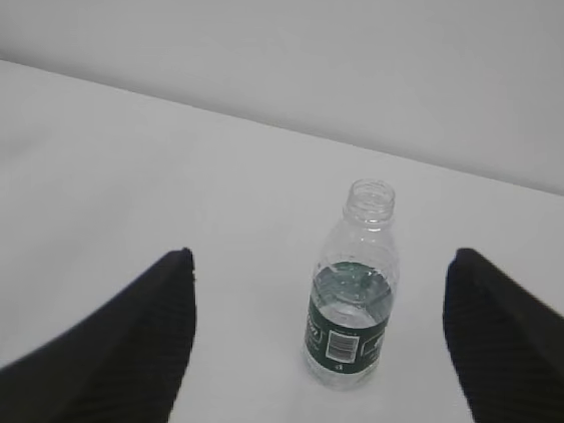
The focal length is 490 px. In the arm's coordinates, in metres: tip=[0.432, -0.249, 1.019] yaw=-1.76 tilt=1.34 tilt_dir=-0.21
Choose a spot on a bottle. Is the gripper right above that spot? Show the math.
Bottle: pixel (355, 280)
Where the gripper would land: below the picture
Error right in the picture ≈ 0.045 m
Error up in the picture ≈ 0.127 m
Picture right, in the arm's axes = (cos(yaw), sin(yaw)) = (cos(-1.76), sin(-1.76)) = (-0.188, -0.982)
Picture up, in the arm's axes = (-sin(yaw), cos(yaw)) = (0.982, -0.188)
Move = error right × picture right + error up × picture up = 0.045 × (-0.188, -0.982) + 0.127 × (0.982, -0.188) = (0.116, -0.068) m
Goal = tip + move = (0.432, -0.249) + (0.116, -0.068) = (0.548, -0.317) m
Length of the move = √(0.116² + (-0.068)²) = 0.134 m
Lined up (within 0.02 m)? 0.134 ≥ 0.02, so no
